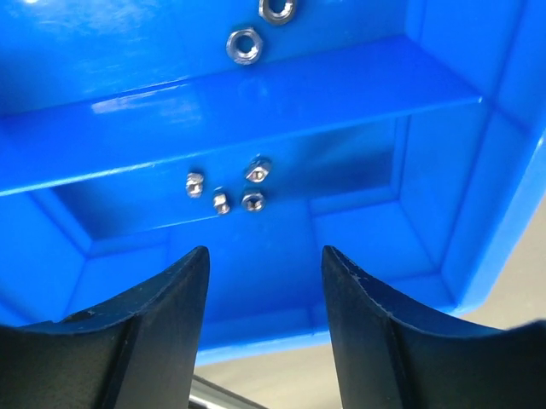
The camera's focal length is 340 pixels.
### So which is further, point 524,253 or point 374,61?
point 524,253

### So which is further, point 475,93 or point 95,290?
point 95,290

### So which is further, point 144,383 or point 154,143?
point 154,143

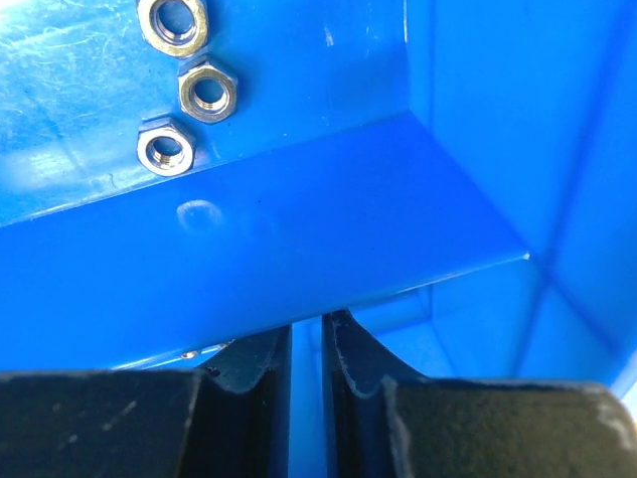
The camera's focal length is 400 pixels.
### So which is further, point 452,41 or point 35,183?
point 35,183

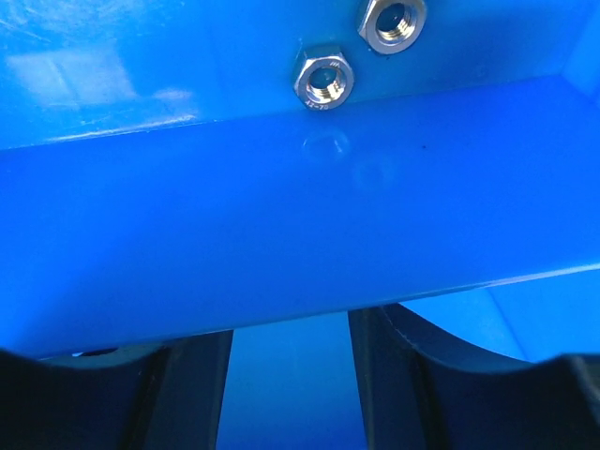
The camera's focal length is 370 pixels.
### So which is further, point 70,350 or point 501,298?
point 501,298

